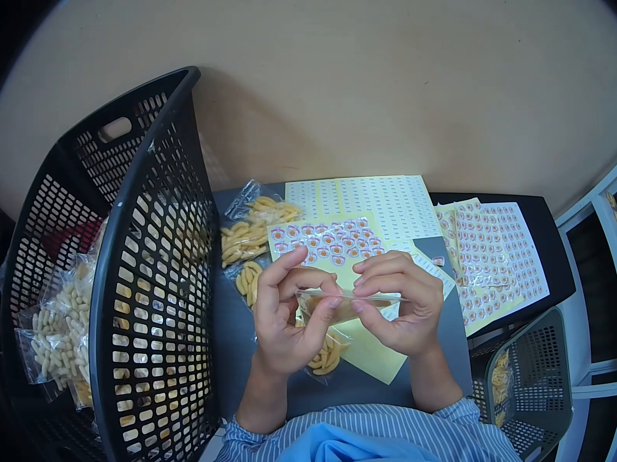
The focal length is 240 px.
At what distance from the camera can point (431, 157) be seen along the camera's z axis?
49.5cm

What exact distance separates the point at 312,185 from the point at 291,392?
41.2 centimetres

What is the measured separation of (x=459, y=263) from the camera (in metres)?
0.48

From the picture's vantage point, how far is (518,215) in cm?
54.2

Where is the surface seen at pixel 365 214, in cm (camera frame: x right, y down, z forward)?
(11.7, -3.4, 47.8)

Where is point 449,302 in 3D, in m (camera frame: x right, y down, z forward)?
(0.268, 0.137, 0.382)

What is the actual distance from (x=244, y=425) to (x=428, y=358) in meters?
0.25

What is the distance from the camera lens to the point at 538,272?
45.0 cm

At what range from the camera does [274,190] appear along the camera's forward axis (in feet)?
1.66

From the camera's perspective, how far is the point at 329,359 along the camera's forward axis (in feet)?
1.11

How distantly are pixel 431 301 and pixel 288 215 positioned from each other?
33.5 cm

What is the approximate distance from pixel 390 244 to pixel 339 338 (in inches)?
8.09

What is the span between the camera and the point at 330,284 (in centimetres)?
17.6

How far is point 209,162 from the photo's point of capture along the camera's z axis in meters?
0.45

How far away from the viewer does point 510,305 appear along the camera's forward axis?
1.368 ft

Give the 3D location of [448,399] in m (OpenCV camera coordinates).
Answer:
(0.190, 0.234, 0.224)

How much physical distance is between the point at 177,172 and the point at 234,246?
20.8 cm

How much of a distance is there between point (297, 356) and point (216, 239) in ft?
1.10
